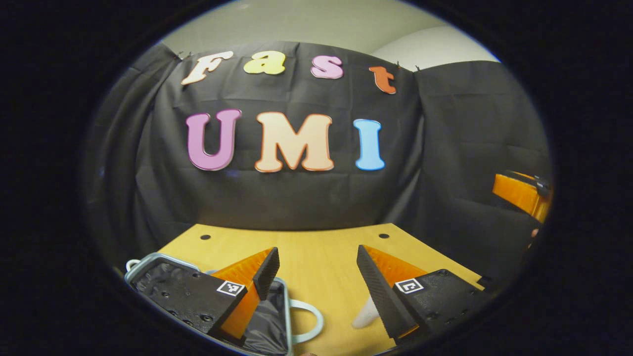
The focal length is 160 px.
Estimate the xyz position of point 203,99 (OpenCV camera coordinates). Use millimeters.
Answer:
(-552, -459, 531)

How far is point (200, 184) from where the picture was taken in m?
0.61

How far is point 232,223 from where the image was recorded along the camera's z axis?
0.67 m

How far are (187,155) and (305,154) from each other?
1.903ft

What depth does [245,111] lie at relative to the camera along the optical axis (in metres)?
0.60

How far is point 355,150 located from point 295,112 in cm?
34.6

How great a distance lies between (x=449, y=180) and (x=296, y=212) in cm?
88.5

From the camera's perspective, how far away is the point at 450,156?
693mm

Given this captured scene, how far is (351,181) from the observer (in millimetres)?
751

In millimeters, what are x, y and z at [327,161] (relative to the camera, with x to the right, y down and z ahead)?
(53, -99, 712)

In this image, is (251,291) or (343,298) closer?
(251,291)

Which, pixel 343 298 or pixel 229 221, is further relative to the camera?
pixel 229 221

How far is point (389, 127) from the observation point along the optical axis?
0.76 meters

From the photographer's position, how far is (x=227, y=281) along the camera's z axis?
6.3 cm

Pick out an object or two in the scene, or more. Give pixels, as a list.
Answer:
- suitcase [270, 316]

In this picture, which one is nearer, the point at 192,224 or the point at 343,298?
the point at 343,298

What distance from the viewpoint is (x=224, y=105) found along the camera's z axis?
0.57 m

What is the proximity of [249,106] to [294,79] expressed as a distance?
0.27 metres
